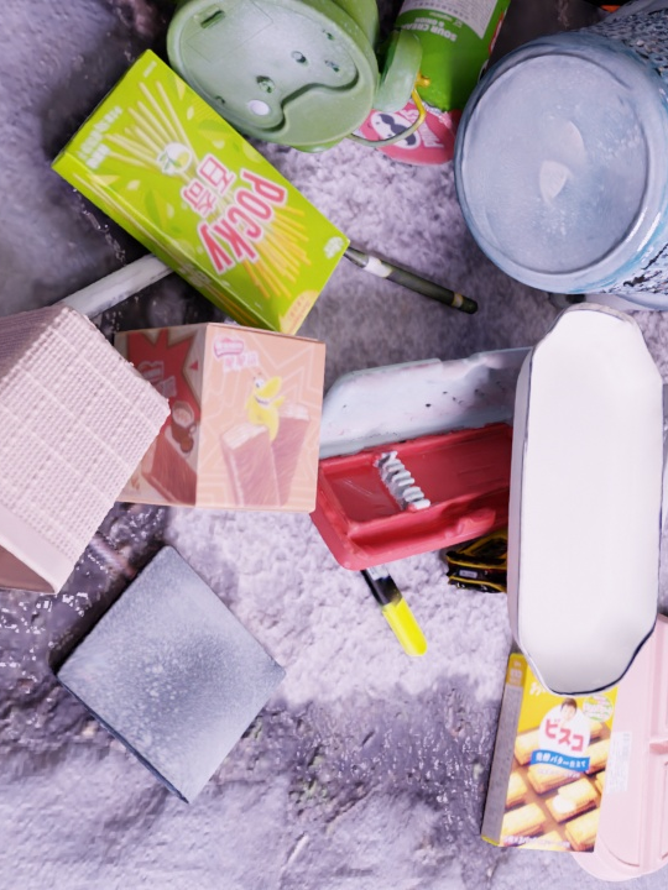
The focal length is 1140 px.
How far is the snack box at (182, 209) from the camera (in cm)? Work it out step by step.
Opposite edges: (97, 106), (319, 294)
Actual size ≈ 16.3 cm
Size in the image = sqrt((319 - 97)^2 + (294 - 106)^2) = 291 px
Depth = focal length * actual size / size in the image = 1140 * 16.3 / 291 = 63.9 cm
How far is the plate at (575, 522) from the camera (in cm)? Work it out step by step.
Opposite edges: (593, 303), (578, 694)
Actual size ≈ 26.8 cm
Size in the image = sqrt((593 - 578)^2 + (694 - 303)^2) = 391 px
Depth = focal length * actual size / size in the image = 1140 * 26.8 / 391 = 78.1 cm
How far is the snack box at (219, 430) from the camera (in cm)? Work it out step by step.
Opposite edges: (114, 346), (325, 346)
Actual size ≈ 11.4 cm
Size in the image = 325 - 114 = 211 px
Depth = focal length * actual size / size in the image = 1140 * 11.4 / 211 = 61.6 cm
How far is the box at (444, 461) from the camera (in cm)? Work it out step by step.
Opposite edges: (417, 361), (417, 555)
Actual size ≈ 12.8 cm
Size in the image = 555 - 361 = 194 px
Depth = focal length * actual size / size in the image = 1140 * 12.8 / 194 = 75.2 cm
